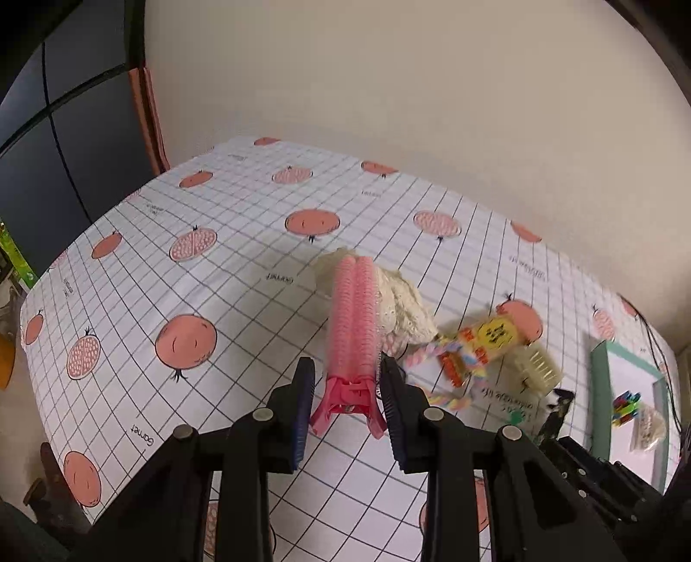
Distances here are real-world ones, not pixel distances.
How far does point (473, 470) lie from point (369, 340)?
0.08 meters

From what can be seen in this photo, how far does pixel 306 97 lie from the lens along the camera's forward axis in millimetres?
481

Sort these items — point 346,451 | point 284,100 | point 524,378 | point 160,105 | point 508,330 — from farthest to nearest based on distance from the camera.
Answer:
point 160,105 > point 284,100 > point 508,330 > point 524,378 > point 346,451

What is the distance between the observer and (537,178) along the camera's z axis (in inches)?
13.30

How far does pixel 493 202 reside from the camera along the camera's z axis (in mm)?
407

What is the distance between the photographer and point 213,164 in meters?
0.47

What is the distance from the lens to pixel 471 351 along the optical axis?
19.8 centimetres

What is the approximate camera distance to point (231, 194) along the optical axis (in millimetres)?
385

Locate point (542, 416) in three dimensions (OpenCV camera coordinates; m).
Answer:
(0.199, 0.119, 0.191)

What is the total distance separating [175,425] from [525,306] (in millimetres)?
395

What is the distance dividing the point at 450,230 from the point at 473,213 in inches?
3.23

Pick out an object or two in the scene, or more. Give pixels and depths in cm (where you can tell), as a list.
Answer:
- fruit-print tablecloth (194, 268): 28.2 cm
- pink hair-roller clip (352, 320): 13.6 cm
- cream lace cloth (406, 307)

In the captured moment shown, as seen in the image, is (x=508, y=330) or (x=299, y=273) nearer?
(x=508, y=330)

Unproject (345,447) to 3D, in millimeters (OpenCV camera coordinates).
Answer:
(1, 115, 181)

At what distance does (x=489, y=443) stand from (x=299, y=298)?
224mm

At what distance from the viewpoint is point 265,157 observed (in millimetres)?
477

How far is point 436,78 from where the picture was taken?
0.33 metres

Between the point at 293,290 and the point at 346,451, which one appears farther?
the point at 293,290
